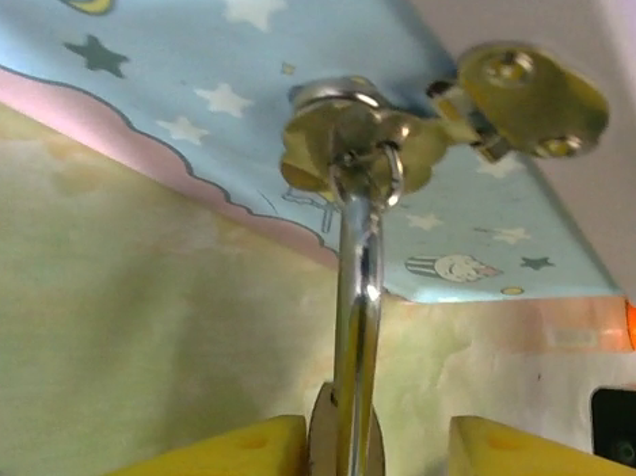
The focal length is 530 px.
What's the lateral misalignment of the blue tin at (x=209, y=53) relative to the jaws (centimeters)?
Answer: Probably 1.8 centimeters left.
